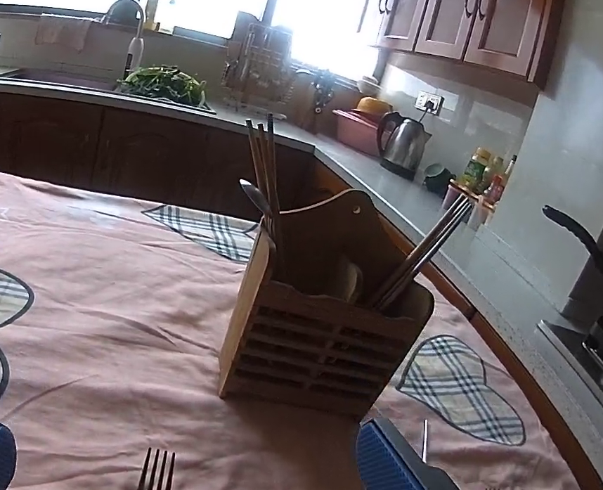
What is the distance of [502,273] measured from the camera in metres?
0.92

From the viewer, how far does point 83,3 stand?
162.9cm

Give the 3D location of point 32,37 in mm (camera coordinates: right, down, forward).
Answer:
(-1059, -942, 1446)

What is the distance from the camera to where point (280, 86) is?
5.704 ft

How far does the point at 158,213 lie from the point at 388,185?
0.84 meters

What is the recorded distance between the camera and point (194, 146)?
1.38 m

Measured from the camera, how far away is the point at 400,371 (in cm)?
49.1

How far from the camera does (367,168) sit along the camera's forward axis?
1441 mm

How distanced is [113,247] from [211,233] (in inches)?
6.79

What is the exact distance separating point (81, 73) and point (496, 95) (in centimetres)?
165.1

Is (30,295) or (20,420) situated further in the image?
(30,295)

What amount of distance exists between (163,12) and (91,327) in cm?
174.8

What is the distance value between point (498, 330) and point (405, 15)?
1.36 metres

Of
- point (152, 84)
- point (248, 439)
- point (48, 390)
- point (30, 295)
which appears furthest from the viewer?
point (152, 84)

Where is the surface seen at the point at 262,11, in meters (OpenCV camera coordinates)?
(-0.118, -1.145, 1.916)

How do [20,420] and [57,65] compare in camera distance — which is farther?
[57,65]

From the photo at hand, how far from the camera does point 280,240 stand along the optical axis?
13.19 inches

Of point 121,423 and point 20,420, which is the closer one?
point 20,420

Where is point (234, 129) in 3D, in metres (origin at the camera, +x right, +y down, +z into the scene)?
(-0.206, -0.384, 1.389)

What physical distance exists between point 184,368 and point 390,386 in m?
0.23

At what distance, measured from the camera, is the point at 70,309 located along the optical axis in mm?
354

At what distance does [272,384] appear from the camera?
0.35 m

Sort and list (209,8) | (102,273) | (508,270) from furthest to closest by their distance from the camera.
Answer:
1. (209,8)
2. (508,270)
3. (102,273)
